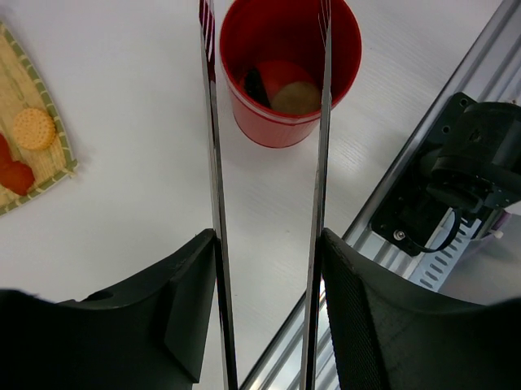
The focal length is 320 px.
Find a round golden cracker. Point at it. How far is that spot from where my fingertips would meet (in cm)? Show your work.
Where the fingertips would meet: pixel (266, 236), depth ≈ 14.9 cm
Round golden cracker: pixel (33, 126), depth ≈ 35.2 cm
Forward = object depth - fingertip depth = 35.2 - 14.9 = 20.3 cm
Right of the fingertips ≈ -25.9 cm
Down from the fingertips ≈ -9.7 cm
Straight-line distance = √(forward² + right² + down²) = √(20.3² + (-25.9)² + (-9.7)²) = 34.3 cm
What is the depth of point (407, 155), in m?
0.386
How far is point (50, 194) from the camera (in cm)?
37.3
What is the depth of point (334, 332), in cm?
11.5
